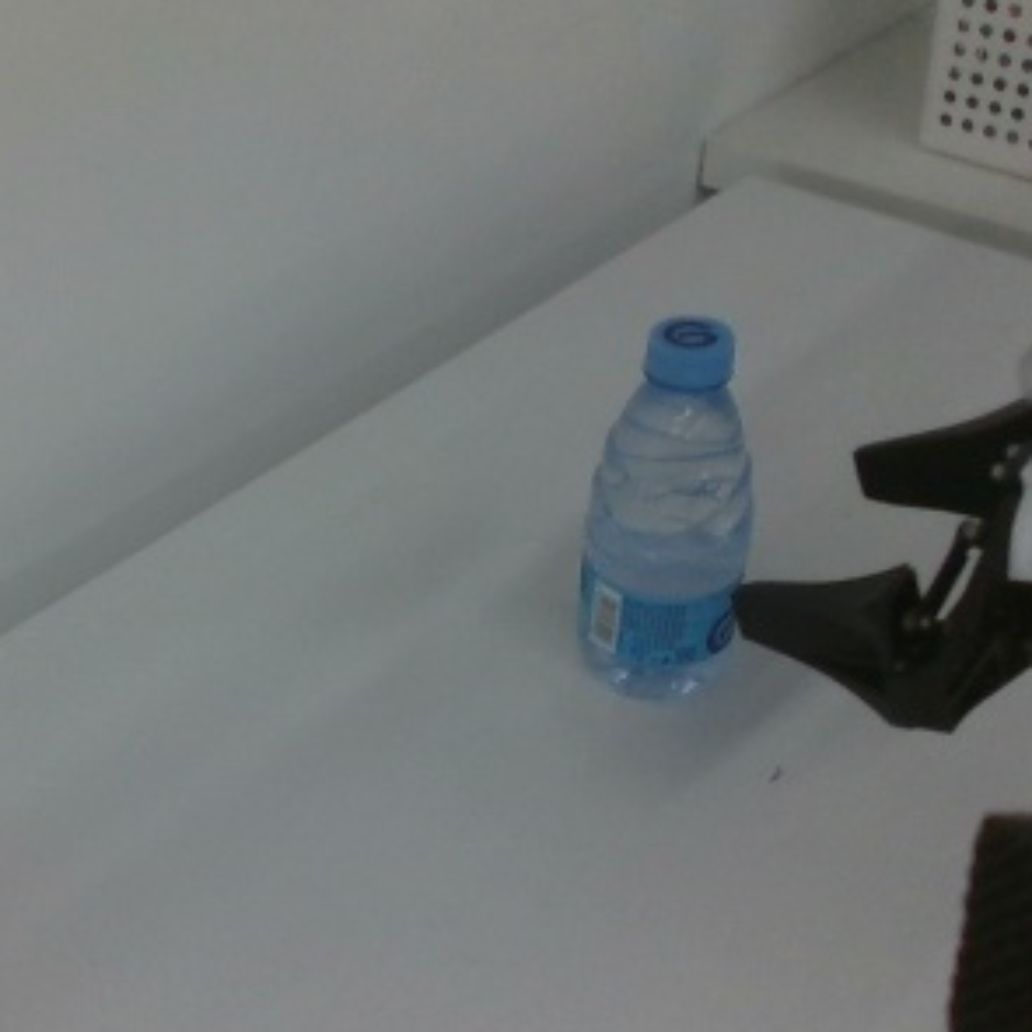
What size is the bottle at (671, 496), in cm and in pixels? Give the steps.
True span ≈ 15.6 cm
Edges: (653, 698), (687, 318)
Span in the image = sqrt((687 - 653)^2 + (698 - 318)^2) = 382 px
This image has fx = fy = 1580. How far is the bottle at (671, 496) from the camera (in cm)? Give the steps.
Distance from the camera = focal length * true span / span in the image = 1580 * 15.6 / 382 = 64.5 cm
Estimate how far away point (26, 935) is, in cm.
58.2
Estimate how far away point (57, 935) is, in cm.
58.1
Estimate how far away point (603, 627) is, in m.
0.65
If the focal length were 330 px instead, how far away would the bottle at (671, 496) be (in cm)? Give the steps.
Distance from the camera = focal length * true span / span in the image = 330 * 15.6 / 382 = 13.5 cm
